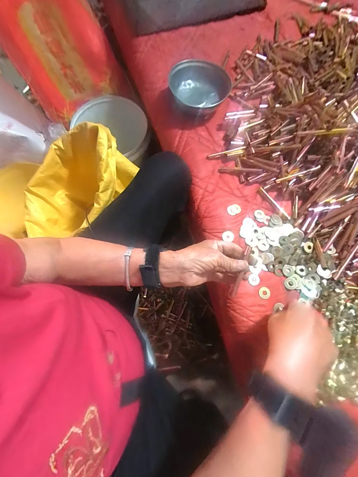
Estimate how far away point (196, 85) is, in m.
0.467
